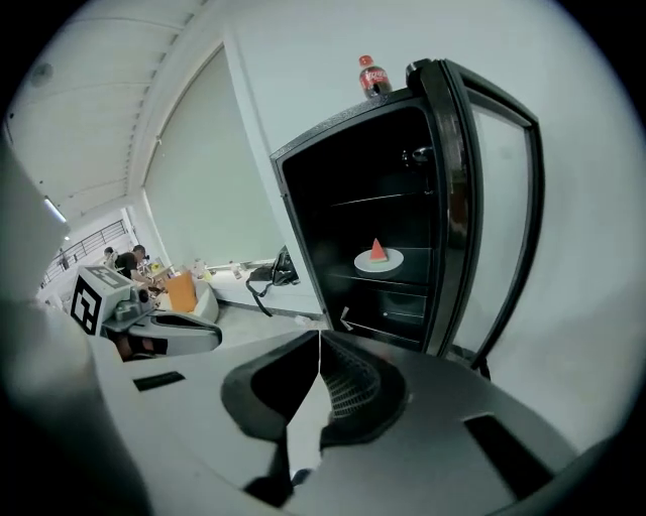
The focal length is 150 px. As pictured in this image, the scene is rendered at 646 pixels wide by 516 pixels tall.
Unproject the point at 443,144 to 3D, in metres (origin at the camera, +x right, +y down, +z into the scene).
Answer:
(0.166, -0.157, 0.148)

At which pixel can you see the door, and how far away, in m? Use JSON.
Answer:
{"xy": [456, 223], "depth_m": 0.184}

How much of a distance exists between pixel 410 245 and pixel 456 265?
0.380 meters

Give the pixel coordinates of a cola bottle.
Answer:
(372, 78)

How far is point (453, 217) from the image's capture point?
183mm

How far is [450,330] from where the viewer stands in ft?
0.841

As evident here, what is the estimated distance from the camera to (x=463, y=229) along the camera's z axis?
18.0 cm

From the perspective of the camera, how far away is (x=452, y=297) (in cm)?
22.8

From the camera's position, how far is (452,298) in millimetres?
229

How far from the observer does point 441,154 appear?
0.158m

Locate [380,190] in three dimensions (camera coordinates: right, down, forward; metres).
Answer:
(0.206, -0.242, 0.505)

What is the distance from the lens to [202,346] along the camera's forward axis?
14.1cm

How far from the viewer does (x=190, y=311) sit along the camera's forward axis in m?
1.308
